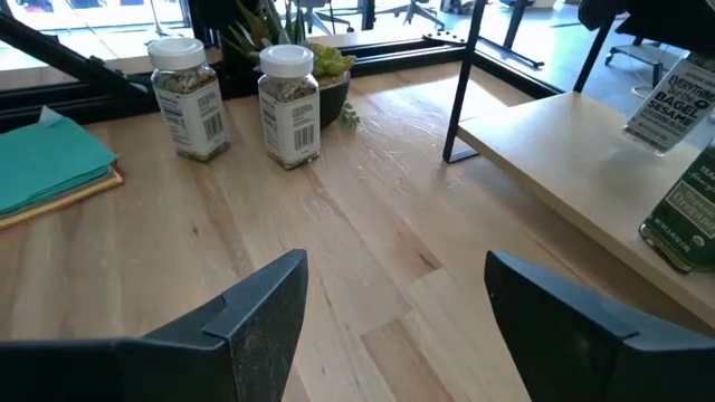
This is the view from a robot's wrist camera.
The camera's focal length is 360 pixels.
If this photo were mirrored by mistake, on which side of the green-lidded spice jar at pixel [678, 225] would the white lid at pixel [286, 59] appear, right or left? Right
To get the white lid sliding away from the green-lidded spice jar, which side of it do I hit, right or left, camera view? Right
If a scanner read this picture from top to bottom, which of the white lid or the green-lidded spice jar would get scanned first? The white lid
